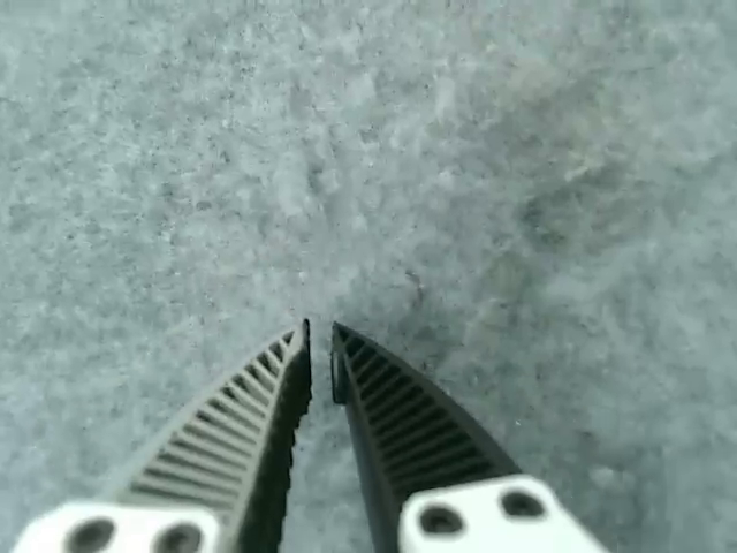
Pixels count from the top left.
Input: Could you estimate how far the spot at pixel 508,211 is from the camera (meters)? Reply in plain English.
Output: The spot at pixel 508,211 sits 0.152 meters from the camera.
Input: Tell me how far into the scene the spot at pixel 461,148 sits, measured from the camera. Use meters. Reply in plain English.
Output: In camera coordinates, the spot at pixel 461,148 has a depth of 0.156 meters.
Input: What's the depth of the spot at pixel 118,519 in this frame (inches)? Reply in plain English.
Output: The camera sees the spot at pixel 118,519 at a depth of 2.8 inches.
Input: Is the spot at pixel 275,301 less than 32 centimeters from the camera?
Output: Yes.
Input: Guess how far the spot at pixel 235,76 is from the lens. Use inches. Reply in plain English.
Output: The estimated depth of the spot at pixel 235,76 from the camera is 6.4 inches.
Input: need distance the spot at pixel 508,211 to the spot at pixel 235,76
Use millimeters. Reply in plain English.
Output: In the real scene, the spot at pixel 508,211 and the spot at pixel 235,76 are separated by 93 millimeters, point to point.
